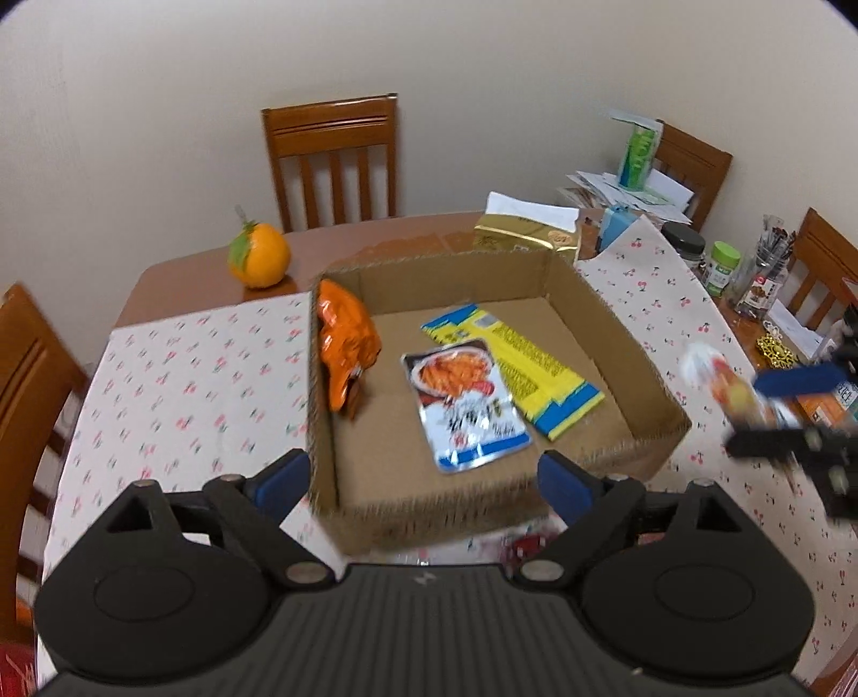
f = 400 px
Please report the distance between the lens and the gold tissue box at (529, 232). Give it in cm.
Somewhere near 45.4 centimeters.
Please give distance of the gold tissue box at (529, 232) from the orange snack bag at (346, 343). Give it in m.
Approximately 0.275 meters.
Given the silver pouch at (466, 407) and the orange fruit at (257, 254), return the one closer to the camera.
The silver pouch is closer.
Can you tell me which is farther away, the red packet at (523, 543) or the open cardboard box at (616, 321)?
The open cardboard box sits farther back.
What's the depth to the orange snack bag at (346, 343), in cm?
Approximately 31.0 centimeters.
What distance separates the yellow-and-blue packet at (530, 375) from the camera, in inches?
That's 12.8 inches.
